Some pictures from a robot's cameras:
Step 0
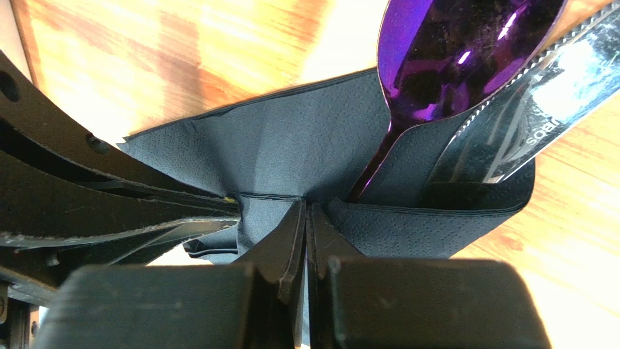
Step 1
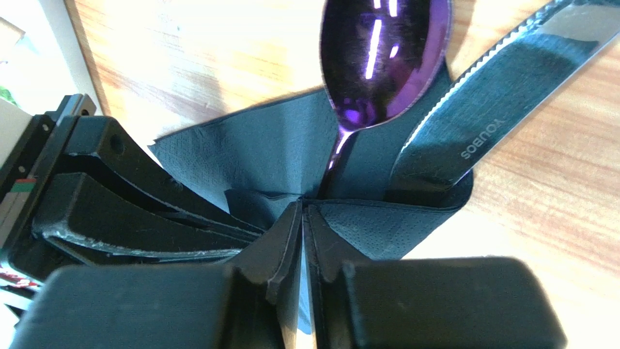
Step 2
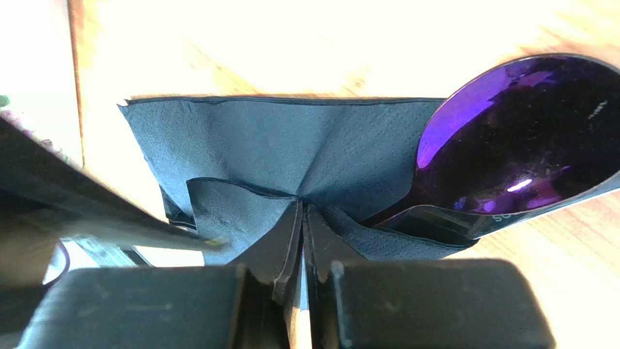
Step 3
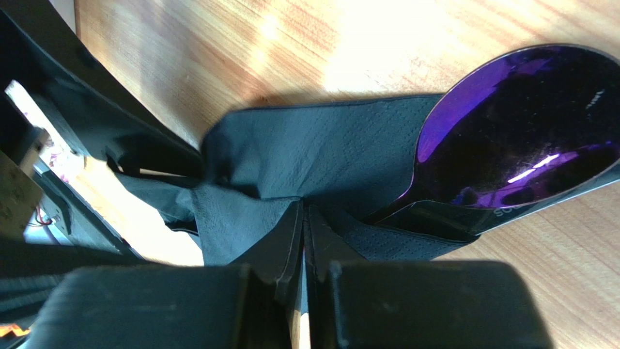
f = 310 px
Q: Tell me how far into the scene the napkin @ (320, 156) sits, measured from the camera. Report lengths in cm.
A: 12.9
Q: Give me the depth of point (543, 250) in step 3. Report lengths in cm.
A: 10.1
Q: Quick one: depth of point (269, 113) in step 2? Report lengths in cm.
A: 13.3
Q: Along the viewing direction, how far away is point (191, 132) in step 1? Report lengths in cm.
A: 18.7
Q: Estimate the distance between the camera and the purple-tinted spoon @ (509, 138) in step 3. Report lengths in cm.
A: 8.5
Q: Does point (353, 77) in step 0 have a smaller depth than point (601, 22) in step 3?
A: No
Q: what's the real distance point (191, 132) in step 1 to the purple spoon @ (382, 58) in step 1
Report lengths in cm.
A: 13.1
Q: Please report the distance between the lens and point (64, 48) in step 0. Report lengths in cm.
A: 16.9
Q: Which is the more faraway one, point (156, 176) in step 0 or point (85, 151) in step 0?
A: point (156, 176) in step 0
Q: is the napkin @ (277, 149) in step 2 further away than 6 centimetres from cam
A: Yes
